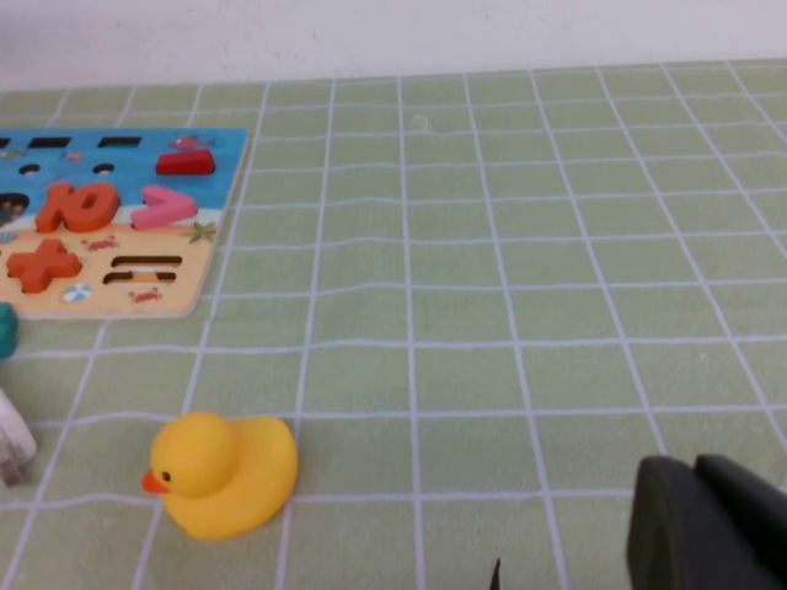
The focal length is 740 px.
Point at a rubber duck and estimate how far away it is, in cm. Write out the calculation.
Pixel: (223, 472)
Endpoints: (148, 471), (296, 482)
Size in the image = √((296 − 148)² + (482 − 471)²) = 148 px
Actual size ≈ 5.7 cm
Distance = focal length × actual size ÷ size in the image = 740 × 5.7 ÷ 148 = 28.5 cm
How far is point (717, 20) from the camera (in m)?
0.57
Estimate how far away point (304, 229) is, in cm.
44.1
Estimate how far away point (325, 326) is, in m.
0.38
